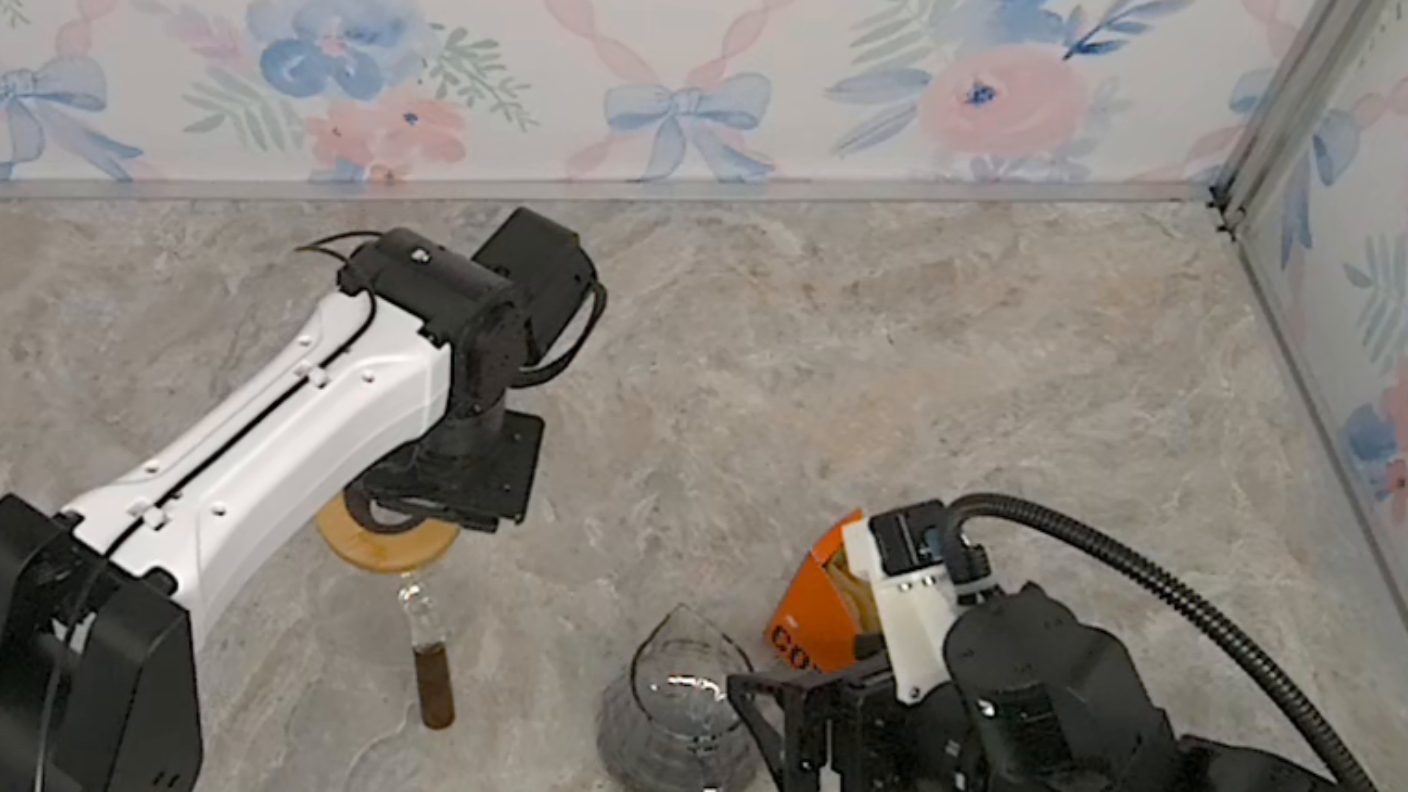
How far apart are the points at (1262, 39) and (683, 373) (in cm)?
56.9
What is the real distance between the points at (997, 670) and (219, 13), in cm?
83.1
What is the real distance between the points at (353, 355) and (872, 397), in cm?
63.1
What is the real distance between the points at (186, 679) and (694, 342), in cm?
71.2
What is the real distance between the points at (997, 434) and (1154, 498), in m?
0.121
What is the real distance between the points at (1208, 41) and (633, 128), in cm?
49.1
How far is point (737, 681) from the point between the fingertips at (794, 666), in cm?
5.4
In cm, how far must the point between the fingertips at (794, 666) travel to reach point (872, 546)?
11.7
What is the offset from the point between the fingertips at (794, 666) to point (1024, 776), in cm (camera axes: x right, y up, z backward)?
5.8, -0.2, 18.7
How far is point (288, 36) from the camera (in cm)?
115.9
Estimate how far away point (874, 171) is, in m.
1.282
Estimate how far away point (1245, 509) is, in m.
1.043
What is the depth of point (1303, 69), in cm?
116.2
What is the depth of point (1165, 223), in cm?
123.7
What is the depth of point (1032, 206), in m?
1.250
